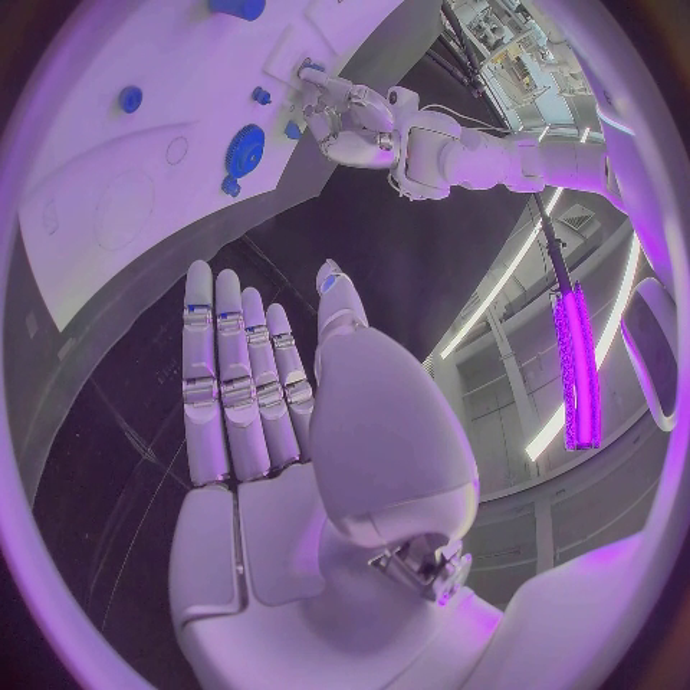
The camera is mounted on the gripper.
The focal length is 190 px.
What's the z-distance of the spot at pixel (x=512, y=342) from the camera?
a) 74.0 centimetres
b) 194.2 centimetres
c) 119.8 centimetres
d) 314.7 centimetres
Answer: b
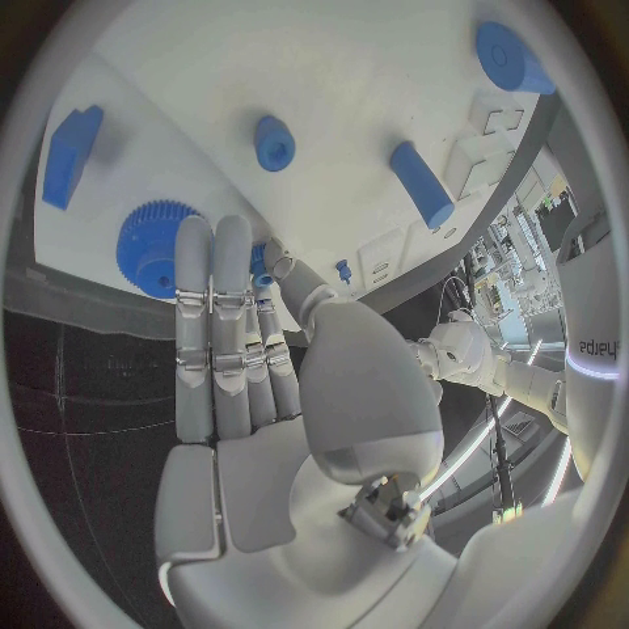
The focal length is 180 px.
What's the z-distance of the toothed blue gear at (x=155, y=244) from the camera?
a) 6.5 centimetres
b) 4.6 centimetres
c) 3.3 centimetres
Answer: a
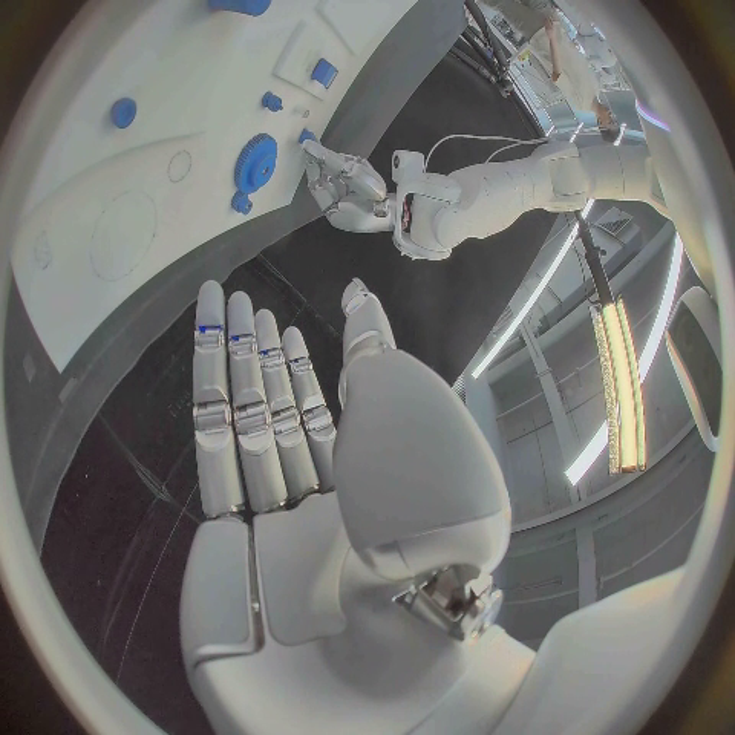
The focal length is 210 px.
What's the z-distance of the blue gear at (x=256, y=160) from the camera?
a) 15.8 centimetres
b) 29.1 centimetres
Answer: a
